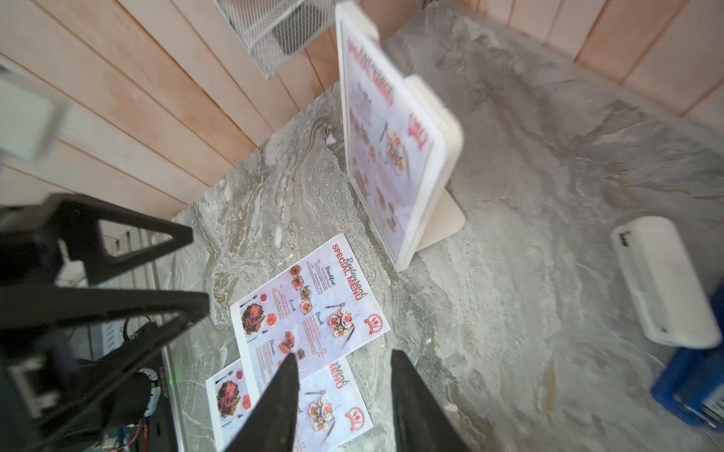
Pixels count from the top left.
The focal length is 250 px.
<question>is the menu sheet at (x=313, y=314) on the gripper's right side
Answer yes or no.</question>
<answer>No</answer>
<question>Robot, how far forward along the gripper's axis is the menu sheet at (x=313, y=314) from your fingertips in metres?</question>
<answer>The menu sheet at (x=313, y=314) is 0.193 meters ahead.</answer>
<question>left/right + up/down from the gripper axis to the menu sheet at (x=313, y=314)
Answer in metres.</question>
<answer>Move the gripper 0.049 meters to the left and 0.170 meters down.</answer>
